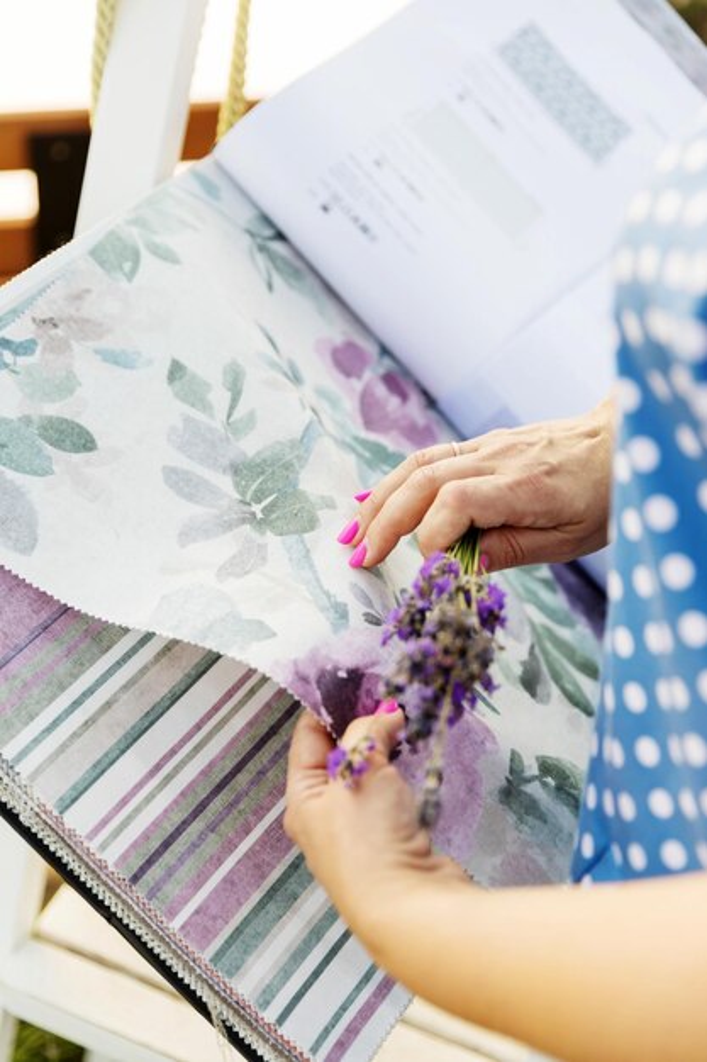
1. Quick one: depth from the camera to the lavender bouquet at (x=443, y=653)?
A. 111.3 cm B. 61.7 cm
A
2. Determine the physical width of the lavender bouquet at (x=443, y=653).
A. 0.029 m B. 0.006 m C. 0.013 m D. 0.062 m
D
